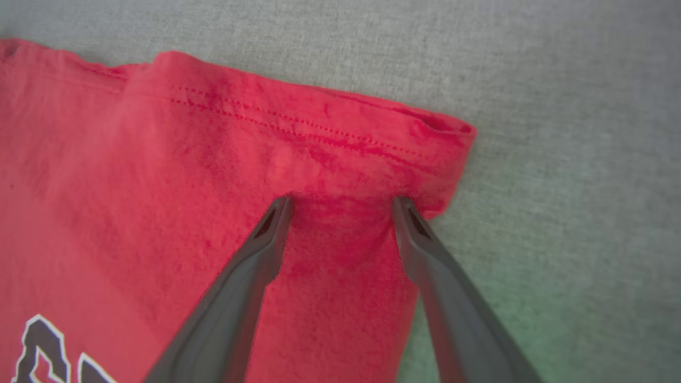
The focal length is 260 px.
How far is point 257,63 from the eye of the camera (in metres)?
0.126

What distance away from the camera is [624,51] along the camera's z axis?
84 mm

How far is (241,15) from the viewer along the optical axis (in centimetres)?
12.7

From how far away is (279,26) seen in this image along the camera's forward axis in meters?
0.122

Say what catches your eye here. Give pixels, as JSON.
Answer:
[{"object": "stitched hem", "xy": [320, 127]}]

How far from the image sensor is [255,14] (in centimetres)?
12.6
